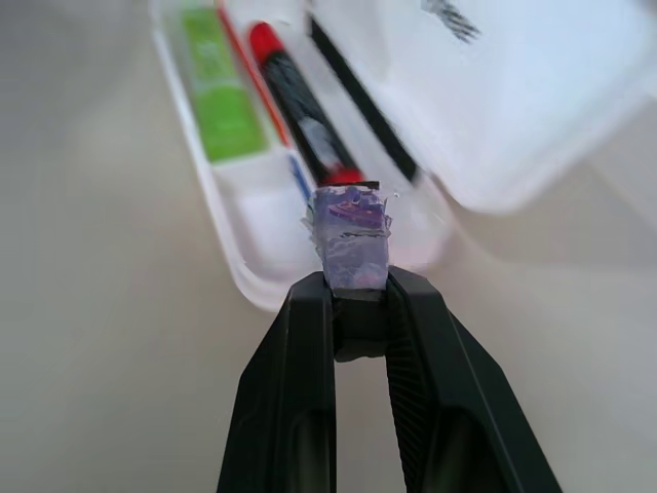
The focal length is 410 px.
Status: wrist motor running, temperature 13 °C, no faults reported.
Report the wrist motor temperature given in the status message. The wrist motor temperature is 13 °C.
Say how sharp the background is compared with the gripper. The background is blurrier
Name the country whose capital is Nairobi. Kenya
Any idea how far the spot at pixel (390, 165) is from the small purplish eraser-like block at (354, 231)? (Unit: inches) 4.8 inches
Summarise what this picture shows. A black gripper holds a small purplish block above an open white case containing stationery-like items on a pale surface.
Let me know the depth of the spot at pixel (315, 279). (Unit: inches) 3.7 inches
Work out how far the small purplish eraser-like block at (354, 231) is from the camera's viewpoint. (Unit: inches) 3.7 inches
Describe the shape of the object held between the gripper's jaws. Small and roughly rectangular
